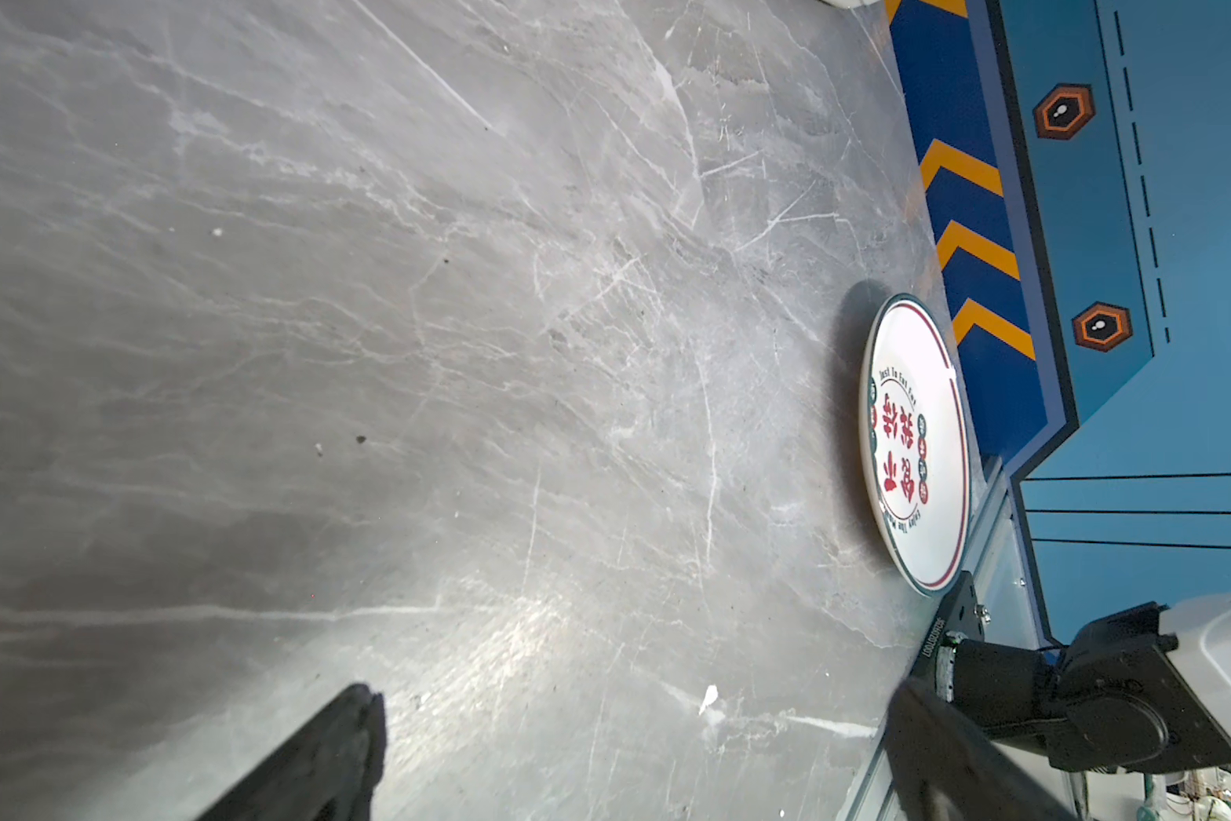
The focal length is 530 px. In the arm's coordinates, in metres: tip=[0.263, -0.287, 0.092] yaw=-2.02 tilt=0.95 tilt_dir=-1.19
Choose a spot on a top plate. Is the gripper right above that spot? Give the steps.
Top plate: pixel (914, 442)
Spot straight below the gripper: (437, 643)
Error right in the image ≈ 0.372 m
Error up in the image ≈ 0.085 m
Image right, in the arm's axes = (cos(yaw), sin(yaw)) = (cos(-2.02), sin(-2.02)) = (-0.434, -0.901)
Image up, in the arm's axes = (-sin(yaw), cos(yaw)) = (0.901, -0.434)
Move = error right · image right + error up · image up = 0.372 · (-0.434, -0.901) + 0.085 · (0.901, -0.434) = (-0.085, -0.372) m
Goal = tip + move = (0.263, -0.287) + (-0.085, -0.372) = (0.178, -0.659) m
Length of the move = √((-0.085)² + (-0.372)²) = 0.382 m
Lined up (within 0.02 m)? 0.382 ≥ 0.02, so no
